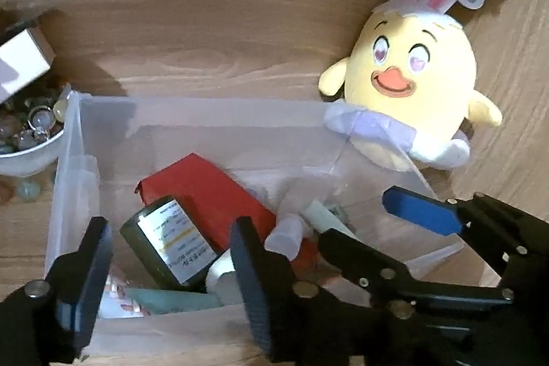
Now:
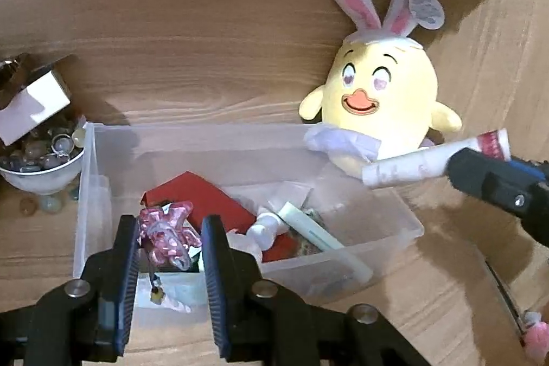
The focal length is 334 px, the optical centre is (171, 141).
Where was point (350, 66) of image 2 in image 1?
[383, 40]
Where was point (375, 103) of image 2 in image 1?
[410, 85]
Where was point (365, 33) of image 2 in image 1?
[399, 4]
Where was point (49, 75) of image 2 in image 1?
[24, 34]
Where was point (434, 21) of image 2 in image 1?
[474, 0]
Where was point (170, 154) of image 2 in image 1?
[173, 132]
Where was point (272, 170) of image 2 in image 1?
[291, 153]
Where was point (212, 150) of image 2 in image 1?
[223, 128]
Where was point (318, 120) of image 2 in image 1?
[339, 96]
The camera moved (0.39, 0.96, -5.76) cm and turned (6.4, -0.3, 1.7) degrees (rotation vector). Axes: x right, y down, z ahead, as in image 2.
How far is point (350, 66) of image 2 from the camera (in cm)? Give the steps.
Same point in image 1: (383, 40)
Lens distortion: too large to triangulate
Depth by eye: about 33.7 cm
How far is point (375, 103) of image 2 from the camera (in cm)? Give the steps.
Same point in image 1: (410, 85)
Lens distortion: too large to triangulate
Depth by eye: about 31.0 cm
